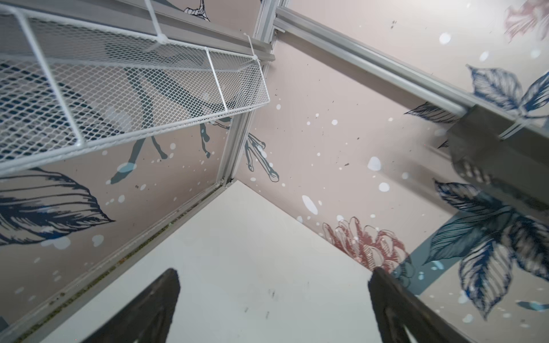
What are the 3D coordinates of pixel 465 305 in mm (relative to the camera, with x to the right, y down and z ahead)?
(491, 330, 490)

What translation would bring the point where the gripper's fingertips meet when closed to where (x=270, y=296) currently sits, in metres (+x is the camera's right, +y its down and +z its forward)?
(-0.006, 0.185, 0.281)

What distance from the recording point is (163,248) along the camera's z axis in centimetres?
36.9

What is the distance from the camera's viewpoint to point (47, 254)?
263mm

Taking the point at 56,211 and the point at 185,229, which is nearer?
the point at 56,211

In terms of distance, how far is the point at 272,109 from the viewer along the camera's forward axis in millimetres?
509

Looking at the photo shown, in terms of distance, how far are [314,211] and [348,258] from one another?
0.483 feet

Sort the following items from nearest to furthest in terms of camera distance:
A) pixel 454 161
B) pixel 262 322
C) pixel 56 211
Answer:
pixel 56 211, pixel 454 161, pixel 262 322

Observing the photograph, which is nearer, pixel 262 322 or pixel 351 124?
pixel 262 322

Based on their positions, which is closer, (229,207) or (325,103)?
(325,103)

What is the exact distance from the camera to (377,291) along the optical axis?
0.089 m

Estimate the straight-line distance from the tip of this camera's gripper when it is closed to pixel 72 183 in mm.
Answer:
303

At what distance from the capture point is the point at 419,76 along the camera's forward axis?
0.343 metres

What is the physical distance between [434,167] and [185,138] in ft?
1.764

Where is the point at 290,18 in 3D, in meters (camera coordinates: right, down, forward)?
(0.035, -0.282, 0.388)

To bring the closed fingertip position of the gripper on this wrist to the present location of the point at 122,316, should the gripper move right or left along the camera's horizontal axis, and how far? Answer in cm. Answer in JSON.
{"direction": "left", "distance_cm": 5.2}

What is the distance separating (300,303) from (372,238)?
26.8 centimetres

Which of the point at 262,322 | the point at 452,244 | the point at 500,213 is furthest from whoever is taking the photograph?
the point at 452,244

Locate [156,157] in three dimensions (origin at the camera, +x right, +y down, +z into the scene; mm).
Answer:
(-213, -18, 353)

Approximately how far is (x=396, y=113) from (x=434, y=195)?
20.1cm

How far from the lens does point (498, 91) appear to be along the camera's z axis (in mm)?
341

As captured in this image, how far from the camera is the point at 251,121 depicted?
54.5 cm

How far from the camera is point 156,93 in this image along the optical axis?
0.289 meters

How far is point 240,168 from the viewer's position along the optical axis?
2.025 ft

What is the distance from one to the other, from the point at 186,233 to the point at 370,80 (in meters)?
0.493

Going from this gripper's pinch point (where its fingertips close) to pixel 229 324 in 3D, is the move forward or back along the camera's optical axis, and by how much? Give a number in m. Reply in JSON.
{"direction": "forward", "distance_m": 0.224}

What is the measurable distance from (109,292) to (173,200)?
206mm
